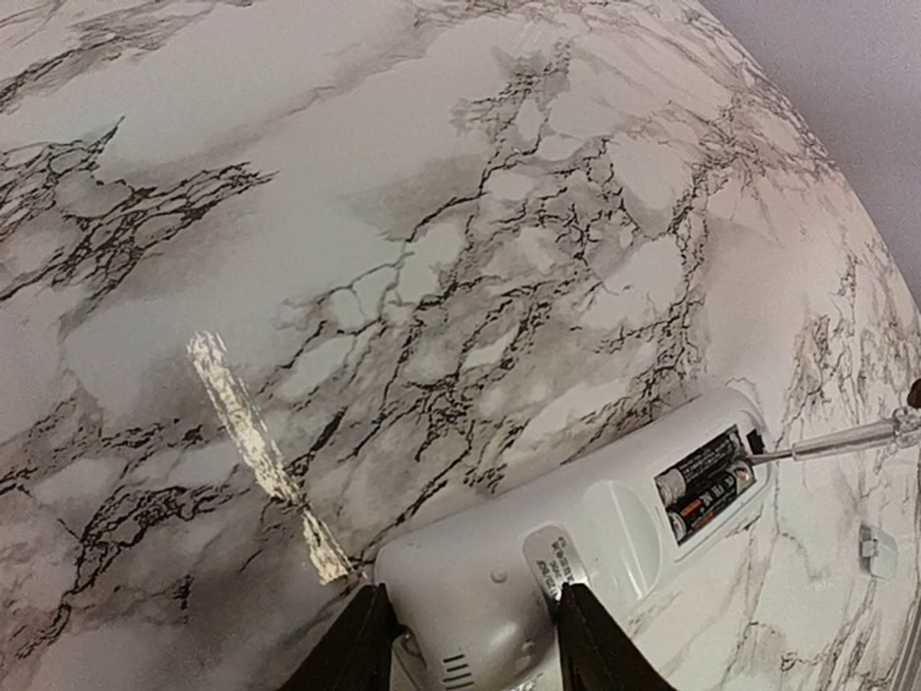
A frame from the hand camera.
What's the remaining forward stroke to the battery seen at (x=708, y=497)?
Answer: Moving straight along its axis, the tool tip reaches the level of the battery seen at (x=708, y=497) after 1.4 in.
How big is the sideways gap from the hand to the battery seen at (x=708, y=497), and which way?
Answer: The left-right offset of the battery seen at (x=708, y=497) with respect to the end effector is 2.7 in to the right.
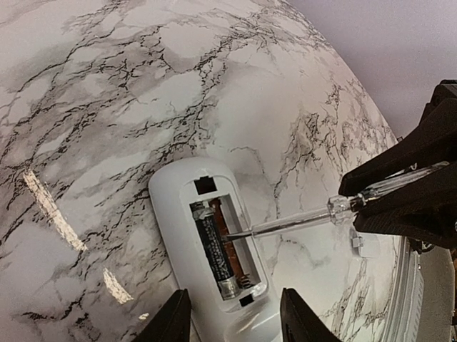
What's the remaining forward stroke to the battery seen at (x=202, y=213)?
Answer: Moving straight along its axis, the tool tip reaches the level of the battery seen at (x=202, y=213) after 1.0 in.
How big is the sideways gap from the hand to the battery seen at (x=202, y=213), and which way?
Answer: The left-right offset of the battery seen at (x=202, y=213) with respect to the end effector is 0.6 in to the left.
